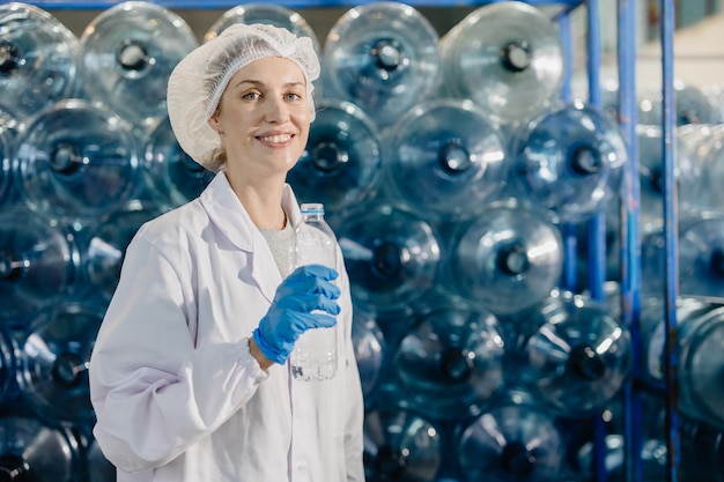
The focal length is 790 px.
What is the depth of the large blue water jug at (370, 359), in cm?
251.2
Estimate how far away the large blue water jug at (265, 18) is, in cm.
264.6
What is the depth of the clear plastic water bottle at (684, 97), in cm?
359.4
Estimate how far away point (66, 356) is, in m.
2.492
